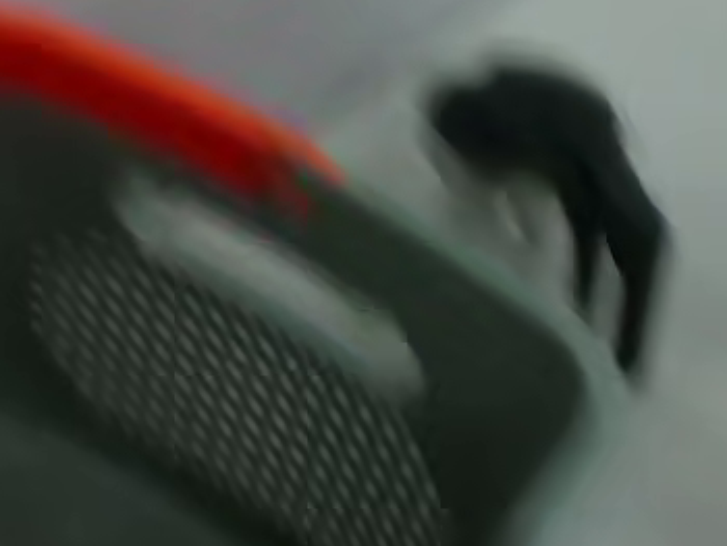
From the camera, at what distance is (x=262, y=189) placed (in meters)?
0.363

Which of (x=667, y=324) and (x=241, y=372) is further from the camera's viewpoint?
(x=667, y=324)

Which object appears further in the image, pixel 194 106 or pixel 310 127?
pixel 310 127

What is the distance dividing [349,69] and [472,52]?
7.3cm

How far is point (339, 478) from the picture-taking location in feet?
1.353

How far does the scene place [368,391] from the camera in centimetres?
38.1

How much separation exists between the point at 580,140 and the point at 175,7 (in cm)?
20.7

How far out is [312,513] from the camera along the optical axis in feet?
1.414

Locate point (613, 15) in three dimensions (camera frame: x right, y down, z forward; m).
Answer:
(0.150, -0.154, 0.766)

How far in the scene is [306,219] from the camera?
357 mm

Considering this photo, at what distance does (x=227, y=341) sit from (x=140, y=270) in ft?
0.116

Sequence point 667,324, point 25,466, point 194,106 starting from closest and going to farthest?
point 194,106 → point 25,466 → point 667,324

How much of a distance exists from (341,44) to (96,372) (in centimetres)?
33.2

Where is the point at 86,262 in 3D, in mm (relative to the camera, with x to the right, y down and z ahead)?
(-89, -3, 417)

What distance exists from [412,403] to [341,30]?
39.2 centimetres

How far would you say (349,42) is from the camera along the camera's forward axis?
73.2cm

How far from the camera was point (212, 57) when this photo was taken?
63.4 cm

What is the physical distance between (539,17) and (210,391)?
0.409 meters

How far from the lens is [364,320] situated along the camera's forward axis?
14.57 inches

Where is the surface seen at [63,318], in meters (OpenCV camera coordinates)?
(-0.102, 0.016, 0.440)

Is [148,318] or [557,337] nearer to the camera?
[557,337]

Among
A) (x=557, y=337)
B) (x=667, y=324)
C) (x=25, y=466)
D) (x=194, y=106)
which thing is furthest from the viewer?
(x=667, y=324)

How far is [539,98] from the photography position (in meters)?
0.500
